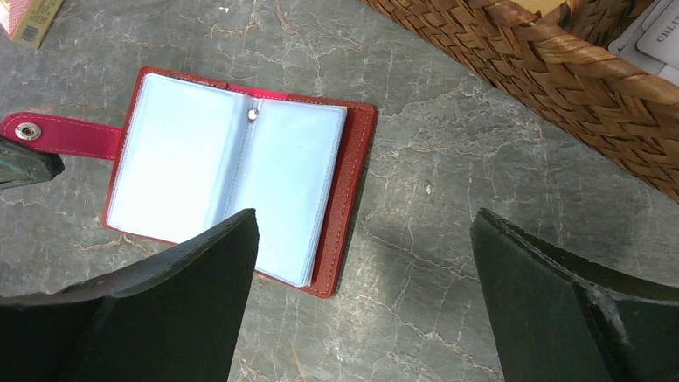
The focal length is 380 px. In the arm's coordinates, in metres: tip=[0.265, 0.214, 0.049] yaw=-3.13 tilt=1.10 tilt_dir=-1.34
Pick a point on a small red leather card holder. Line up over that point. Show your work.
Small red leather card holder: pixel (50, 133)
Where the gripper would land: (398, 219)
Error right in the picture ≈ -0.174 m
Error up in the picture ≈ 0.047 m
Picture right, in the arm's axes = (cos(yaw), sin(yaw)) = (cos(-3.13), sin(-3.13)) = (-1.000, -0.012)
Picture up, in the arm's axes = (-sin(yaw), cos(yaw)) = (0.012, -1.000)
Move = error right × picture right + error up × picture up = -0.174 × (-1.000, -0.012) + 0.047 × (0.012, -1.000) = (0.175, -0.045) m
Target = tip + move = (0.265, 0.214) + (0.175, -0.045) = (0.440, 0.169) m
Distance to move = √(0.175² + (-0.045)²) = 0.181 m
Lined up to begin with (within 0.02 m)? 0.181 ≥ 0.02, so no
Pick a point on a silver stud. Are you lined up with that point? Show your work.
Silver stud: pixel (26, 130)
Where the gripper would land: (398, 219)
Error right in the picture ≈ -0.181 m
Error up in the picture ≈ 0.047 m
Picture right, in the arm's axes = (cos(yaw), sin(yaw)) = (cos(-3.13), sin(-3.13)) = (-1.000, -0.012)
Picture up, in the arm's axes = (-sin(yaw), cos(yaw)) = (0.012, -1.000)
Move = error right × picture right + error up × picture up = -0.181 × (-1.000, -0.012) + 0.047 × (0.012, -1.000) = (0.182, -0.045) m
Target = tip + move = (0.265, 0.214) + (0.182, -0.045) = (0.447, 0.169) m
Distance to move = √(0.182² + (-0.045)²) = 0.187 m
Lined up (within 0.02 m)? 0.187 ≥ 0.02, so no
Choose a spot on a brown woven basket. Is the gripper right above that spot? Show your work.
Brown woven basket: pixel (665, 132)
Where the gripper would land: (398, 219)
Error right in the picture ≈ 0.094 m
Error up in the picture ≈ 0.018 m
Picture right, in the arm's axes = (cos(yaw), sin(yaw)) = (cos(-3.13), sin(-3.13)) = (-1.000, -0.012)
Picture up, in the arm's axes = (-sin(yaw), cos(yaw)) = (0.012, -1.000)
Move = error right × picture right + error up × picture up = 0.094 × (-1.000, -0.012) + 0.018 × (0.012, -1.000) = (-0.094, -0.019) m
Target = tip + move = (0.265, 0.214) + (-0.094, -0.019) = (0.171, 0.195) m
Distance to move = √((-0.094)² + (-0.019)²) = 0.096 m
Lined up (within 0.02 m)? 0.096 ≥ 0.02, so no
